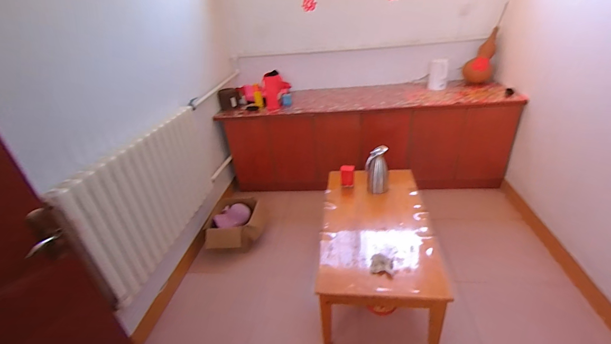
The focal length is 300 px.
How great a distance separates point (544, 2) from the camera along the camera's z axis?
6.788 ft

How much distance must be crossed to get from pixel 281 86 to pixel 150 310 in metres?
1.87

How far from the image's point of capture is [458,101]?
7.614 feet

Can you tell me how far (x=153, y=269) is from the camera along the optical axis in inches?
60.73

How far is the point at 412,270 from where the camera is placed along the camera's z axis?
1415mm

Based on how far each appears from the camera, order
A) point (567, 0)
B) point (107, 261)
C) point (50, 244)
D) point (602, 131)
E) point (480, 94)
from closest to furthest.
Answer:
1. point (50, 244)
2. point (107, 261)
3. point (602, 131)
4. point (567, 0)
5. point (480, 94)

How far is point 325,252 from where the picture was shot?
5.169 ft

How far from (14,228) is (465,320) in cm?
197.5

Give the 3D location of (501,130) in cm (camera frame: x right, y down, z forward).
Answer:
(154.8, -32.4, 235.6)

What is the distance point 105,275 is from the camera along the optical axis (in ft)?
4.13

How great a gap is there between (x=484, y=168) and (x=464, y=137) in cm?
34.1

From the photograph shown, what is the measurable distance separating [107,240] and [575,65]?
2.79 m

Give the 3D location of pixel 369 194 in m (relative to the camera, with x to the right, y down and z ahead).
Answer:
(0.427, 0.150, 1.996)

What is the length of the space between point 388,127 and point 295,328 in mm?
1653

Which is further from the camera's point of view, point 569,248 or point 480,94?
point 480,94

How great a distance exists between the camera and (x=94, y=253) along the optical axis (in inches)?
46.90

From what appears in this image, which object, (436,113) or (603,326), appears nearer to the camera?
(603,326)

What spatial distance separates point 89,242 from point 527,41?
2992 millimetres

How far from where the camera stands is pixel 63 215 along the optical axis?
3.436ft

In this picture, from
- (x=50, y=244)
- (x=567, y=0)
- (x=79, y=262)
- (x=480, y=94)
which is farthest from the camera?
(x=480, y=94)

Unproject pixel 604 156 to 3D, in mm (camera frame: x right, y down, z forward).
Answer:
(1686, -85, 1681)

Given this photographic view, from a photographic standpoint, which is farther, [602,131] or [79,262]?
[602,131]

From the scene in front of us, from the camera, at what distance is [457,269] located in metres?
1.96
